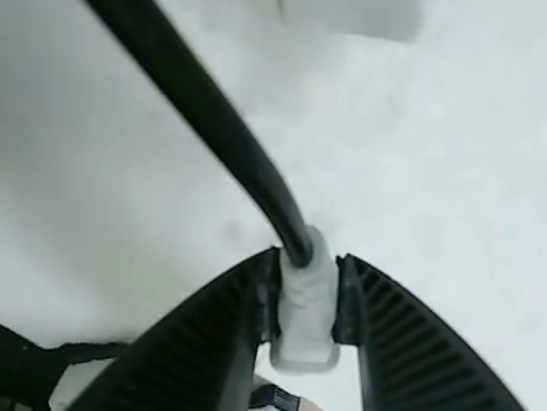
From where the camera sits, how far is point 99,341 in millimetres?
240

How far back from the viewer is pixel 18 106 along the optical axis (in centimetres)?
17.1

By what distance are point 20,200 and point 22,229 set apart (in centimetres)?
1.3

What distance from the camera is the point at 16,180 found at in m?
0.190

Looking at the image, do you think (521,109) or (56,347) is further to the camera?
(56,347)

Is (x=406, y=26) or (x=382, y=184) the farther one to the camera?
(x=382, y=184)

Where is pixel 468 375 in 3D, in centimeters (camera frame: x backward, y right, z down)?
(-9.3, 3.2, 2.8)

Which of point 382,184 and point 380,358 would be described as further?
point 382,184

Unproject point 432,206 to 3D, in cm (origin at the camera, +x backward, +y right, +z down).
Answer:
(-16.2, 4.5, 0.0)

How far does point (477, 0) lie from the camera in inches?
4.84

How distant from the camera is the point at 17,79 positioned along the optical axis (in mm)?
165

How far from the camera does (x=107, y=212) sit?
7.54 inches

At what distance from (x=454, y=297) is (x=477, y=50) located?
85mm

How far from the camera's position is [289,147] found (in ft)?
0.525

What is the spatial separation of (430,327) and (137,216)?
0.112 metres

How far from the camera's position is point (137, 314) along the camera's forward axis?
223mm

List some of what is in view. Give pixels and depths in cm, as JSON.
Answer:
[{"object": "small white two-prong plug", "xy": [302, 303], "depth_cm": 12.4}]

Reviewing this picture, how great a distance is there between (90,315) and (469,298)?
139 mm
